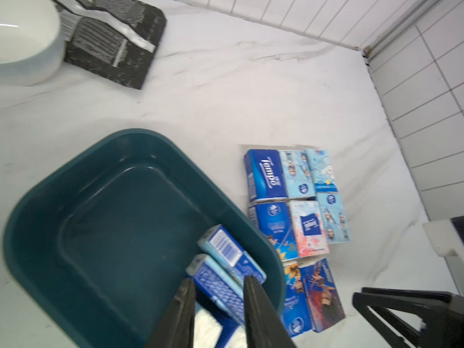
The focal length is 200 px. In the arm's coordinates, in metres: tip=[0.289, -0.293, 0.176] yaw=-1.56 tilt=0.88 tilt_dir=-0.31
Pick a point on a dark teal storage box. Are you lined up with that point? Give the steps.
Dark teal storage box: pixel (112, 226)
Where the gripper would land if lowered straight down: (168, 265)
Error right in the image ≈ -0.066 m
Error up in the image ≈ 0.041 m
Image right, in the arm's axes = (cos(yaw), sin(yaw)) = (cos(-1.56), sin(-1.56)) = (0.011, -1.000)
Image up, in the arm's axes = (-sin(yaw), cos(yaw)) = (1.000, 0.011)
Move = error right × image right + error up × image up = -0.066 × (0.011, -1.000) + 0.041 × (1.000, 0.011) = (0.040, 0.066) m
Goal = tip + move = (0.289, -0.293) + (0.040, 0.066) = (0.329, -0.227) m
Length of the move = √(0.040² + 0.066²) = 0.077 m
Lined up (within 0.02 m)? 0.077 ≥ 0.02, so no
